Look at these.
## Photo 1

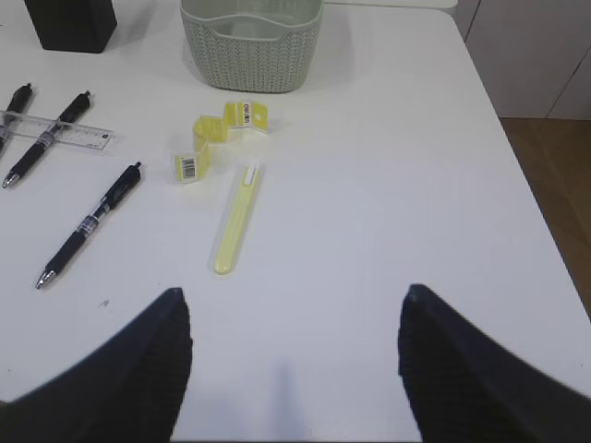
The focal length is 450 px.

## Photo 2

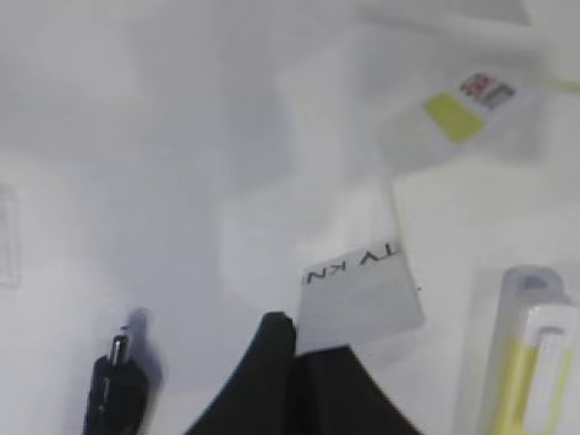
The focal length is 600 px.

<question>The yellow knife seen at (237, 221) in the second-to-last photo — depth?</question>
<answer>Estimated at 16.1 inches.</answer>
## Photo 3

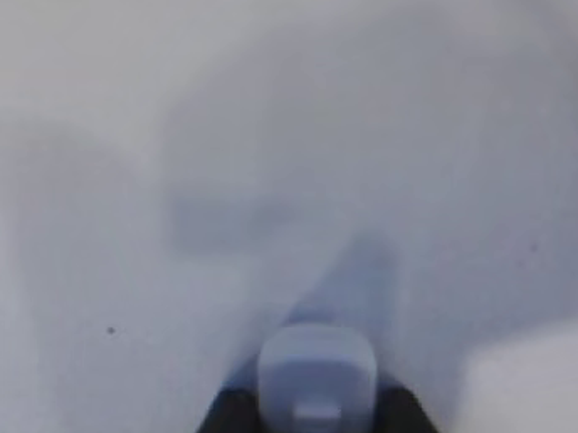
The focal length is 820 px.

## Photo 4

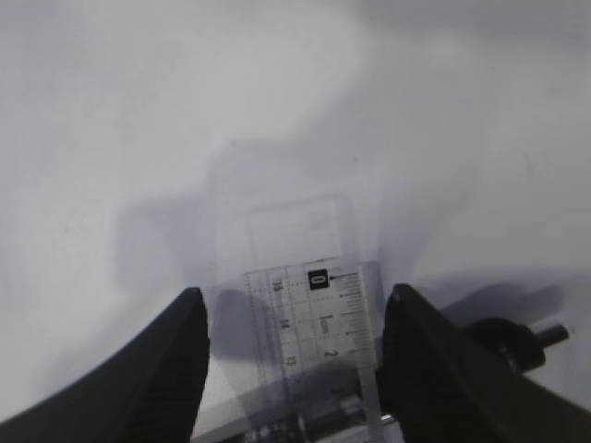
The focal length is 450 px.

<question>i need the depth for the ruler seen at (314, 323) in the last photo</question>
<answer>5.1 inches.</answer>
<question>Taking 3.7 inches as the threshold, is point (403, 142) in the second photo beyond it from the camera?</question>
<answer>yes</answer>
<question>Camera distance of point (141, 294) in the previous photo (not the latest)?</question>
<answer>About 4.3 inches.</answer>
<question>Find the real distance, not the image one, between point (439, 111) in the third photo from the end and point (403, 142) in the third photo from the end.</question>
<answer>Close to 0.4 inches.</answer>
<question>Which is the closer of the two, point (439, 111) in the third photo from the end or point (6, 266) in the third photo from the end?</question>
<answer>That would be point (439, 111) in the third photo from the end.</answer>
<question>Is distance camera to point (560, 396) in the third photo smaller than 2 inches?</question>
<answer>no</answer>
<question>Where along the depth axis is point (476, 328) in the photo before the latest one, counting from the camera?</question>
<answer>4.3 inches, roughly.</answer>
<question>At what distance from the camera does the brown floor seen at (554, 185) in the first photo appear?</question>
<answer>The depth is 62.0 inches.</answer>
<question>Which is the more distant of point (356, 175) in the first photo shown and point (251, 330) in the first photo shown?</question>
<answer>The more distant is point (356, 175) in the first photo shown.</answer>
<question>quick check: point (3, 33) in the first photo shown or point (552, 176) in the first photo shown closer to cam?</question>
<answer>That would be point (3, 33) in the first photo shown.</answer>
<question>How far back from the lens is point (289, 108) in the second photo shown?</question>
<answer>It's roughly 5.7 inches from the lens.</answer>
